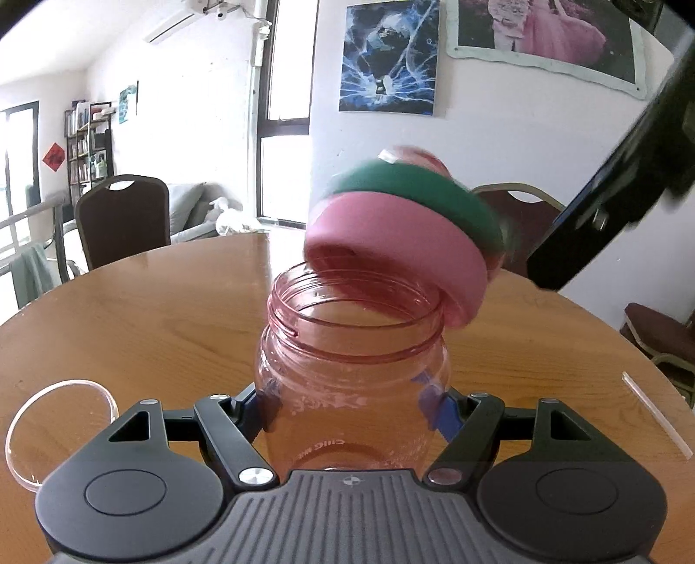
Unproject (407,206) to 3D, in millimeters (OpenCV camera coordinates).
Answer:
(17, -37, 103)

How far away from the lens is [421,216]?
0.103 meters

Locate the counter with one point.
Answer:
[152, 313]

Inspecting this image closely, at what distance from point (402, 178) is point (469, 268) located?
39 millimetres

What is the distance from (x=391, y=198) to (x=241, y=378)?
0.731 ft

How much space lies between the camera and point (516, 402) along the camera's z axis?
26.3 cm

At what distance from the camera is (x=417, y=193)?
0.103 metres

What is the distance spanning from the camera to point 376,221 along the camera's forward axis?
0.338 ft

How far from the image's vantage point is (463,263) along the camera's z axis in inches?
4.19

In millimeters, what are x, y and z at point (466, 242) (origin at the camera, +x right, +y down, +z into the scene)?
(38, -26, 106)

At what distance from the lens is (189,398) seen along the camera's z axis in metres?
0.240

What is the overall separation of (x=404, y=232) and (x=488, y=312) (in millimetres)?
357

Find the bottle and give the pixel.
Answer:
(351, 382)

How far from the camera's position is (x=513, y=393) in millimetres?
274

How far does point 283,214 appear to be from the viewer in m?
2.456

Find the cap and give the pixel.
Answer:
[403,230]
